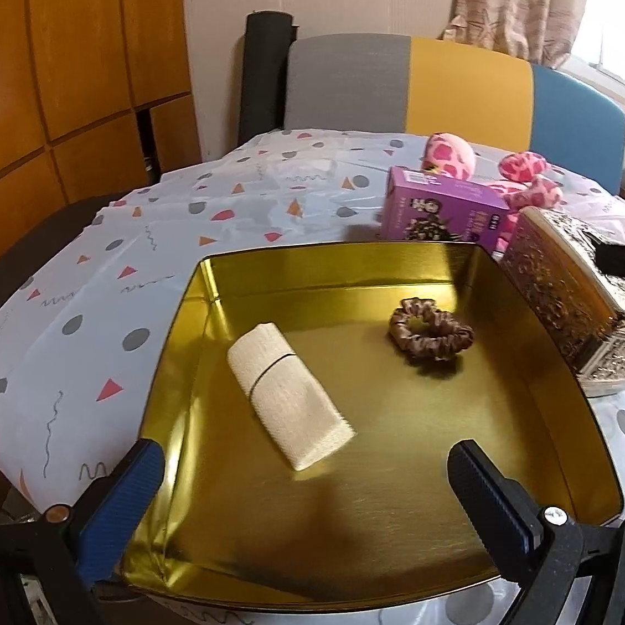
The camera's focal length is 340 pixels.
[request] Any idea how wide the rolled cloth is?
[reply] I'd estimate 0.045 m.
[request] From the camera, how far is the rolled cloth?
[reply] Roughly 0.210 m from the viewpoint.
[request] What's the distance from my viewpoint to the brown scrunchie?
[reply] About 0.278 m.
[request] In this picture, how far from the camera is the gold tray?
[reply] The camera is 0.175 m from the gold tray.
